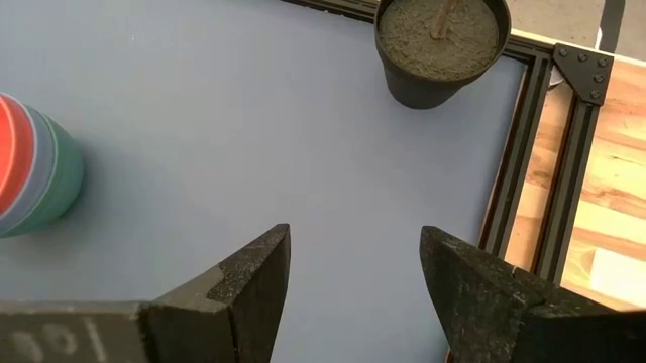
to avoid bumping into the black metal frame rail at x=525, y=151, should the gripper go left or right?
left

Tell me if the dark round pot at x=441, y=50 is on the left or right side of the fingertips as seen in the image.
right

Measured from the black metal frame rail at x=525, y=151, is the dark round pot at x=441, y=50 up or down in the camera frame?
up

